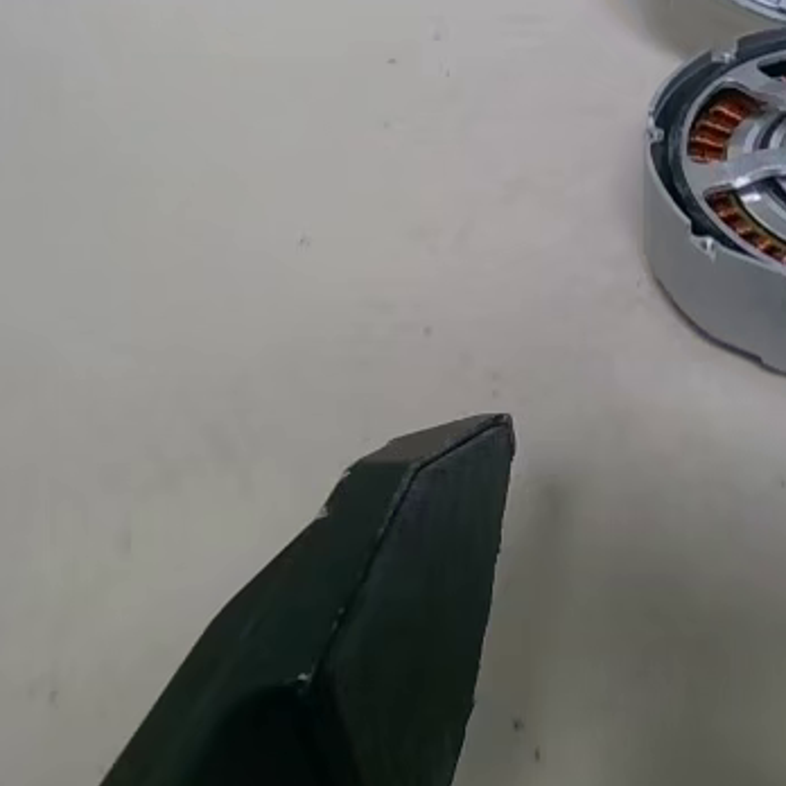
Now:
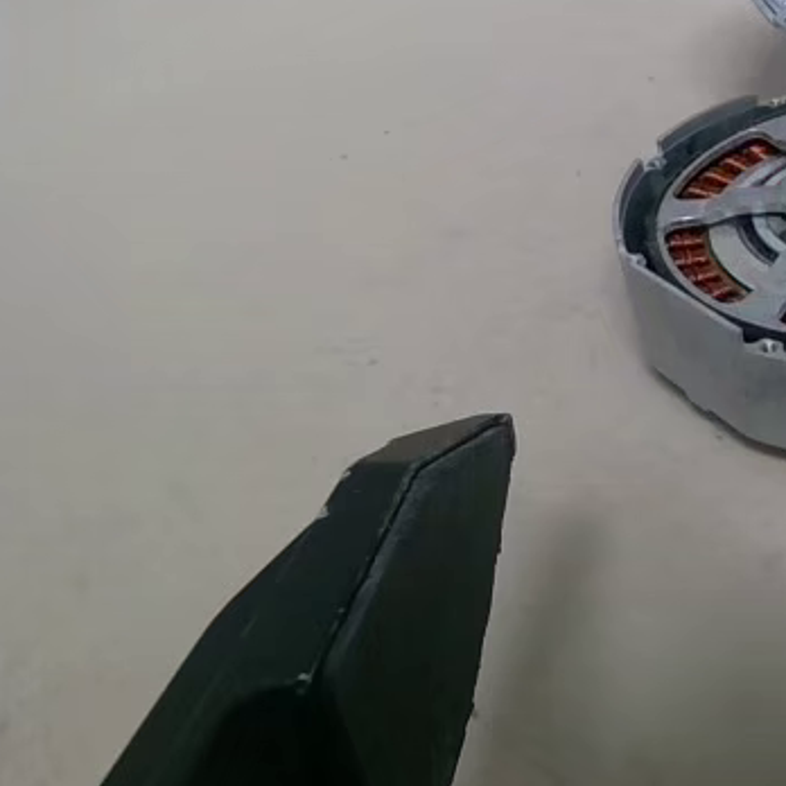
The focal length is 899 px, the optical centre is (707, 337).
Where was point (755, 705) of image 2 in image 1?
[771, 674]
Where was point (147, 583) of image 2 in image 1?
[190, 470]
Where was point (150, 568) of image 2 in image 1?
[192, 454]
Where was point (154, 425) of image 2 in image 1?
[190, 303]
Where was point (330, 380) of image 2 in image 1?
[372, 283]
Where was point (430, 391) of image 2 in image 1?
[473, 312]
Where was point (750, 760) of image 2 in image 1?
[764, 723]
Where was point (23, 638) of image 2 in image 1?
[67, 507]
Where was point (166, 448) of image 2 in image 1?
[203, 329]
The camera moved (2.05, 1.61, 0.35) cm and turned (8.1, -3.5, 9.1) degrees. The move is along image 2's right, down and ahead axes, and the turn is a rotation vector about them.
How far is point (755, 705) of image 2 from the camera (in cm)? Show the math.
In image 1: (771, 674)
Lens distortion: small
Without the rotation = (771, 674) rotated by (-8.1, 3.5, -9.1) degrees = (900, 811)
Parallax in x = 900 − 755 = 145 px
Pixels from centre = 900 − 707 = 193 px
Depth = (focal length × move right − pixels from centre × move ahead) ÷ parallax = (899 × 2.05 − 193 × 0.35) ÷ 145 = (1842.95 − 67.55) ÷ 145 = 1775.4 ÷ 145 = 12.2 cm
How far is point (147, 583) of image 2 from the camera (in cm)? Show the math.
In image 1: (190, 470)
Lens distortion: small
Without the rotation = (190, 470) rotated by (-8.1, 3.5, -9.1) degrees = (280, 674)
Parallax in x = 280 − 147 = 133 px
Pixels from centre = 280 − 707 = -427 px
Depth = (focal length × move right − pixels from centre × move ahead) ÷ parallax = (899 × 2.05 − (-427) × 0.35) ÷ 133 = (1842.95 − (-149.45)) ÷ 133 = 1992.4 ÷ 133 = 15.0 cm
